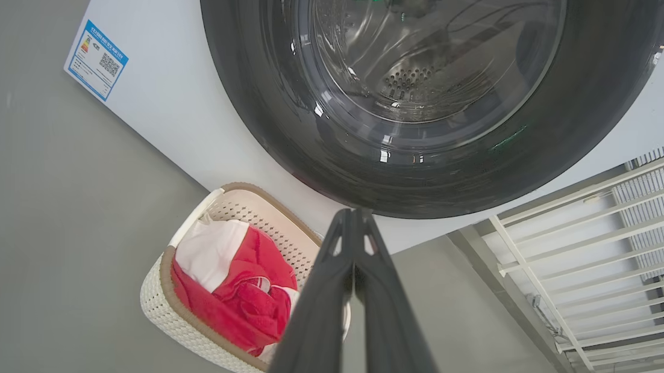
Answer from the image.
the surface at x=408, y=179 camera range:
45.8 cm
the surface at x=465, y=33 range from camera:
37.1 cm
Distance (the surface at x=537, y=70, the surface at x=465, y=33):
10.2 cm
the surface at x=90, y=111 distance from lens:
52.8 cm
range to the surface at x=244, y=268:
49.0 cm
range to the surface at x=537, y=70:
34.7 cm
the surface at x=86, y=262 camera range:
43.4 cm
